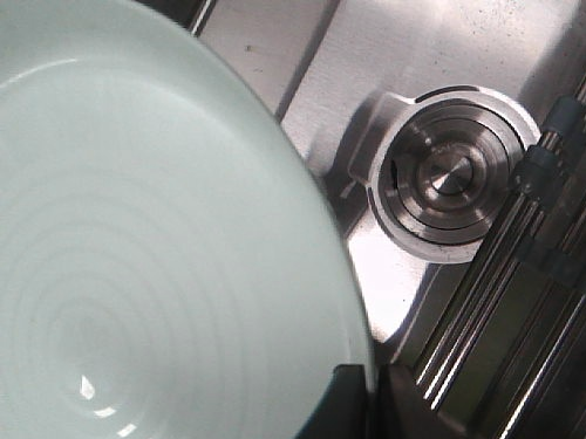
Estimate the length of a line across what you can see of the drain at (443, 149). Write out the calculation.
Actual span ≈ 13.9 cm
Edge pixels: (395, 240), (476, 88)
Span in the image = √((476 − 395)² + (240 − 88)²) = 172 px
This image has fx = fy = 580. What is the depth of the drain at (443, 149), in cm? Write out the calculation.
Depth = focal length × actual span ÷ span in the image = 580 × 13.9 ÷ 172 = 46.9 cm
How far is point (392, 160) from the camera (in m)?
0.490
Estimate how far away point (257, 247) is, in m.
0.144
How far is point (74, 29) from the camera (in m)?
0.146
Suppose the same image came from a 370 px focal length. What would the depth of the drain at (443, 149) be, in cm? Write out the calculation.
Depth = focal length × actual span ÷ span in the image = 370 × 13.9 ÷ 172 = 29.9 cm
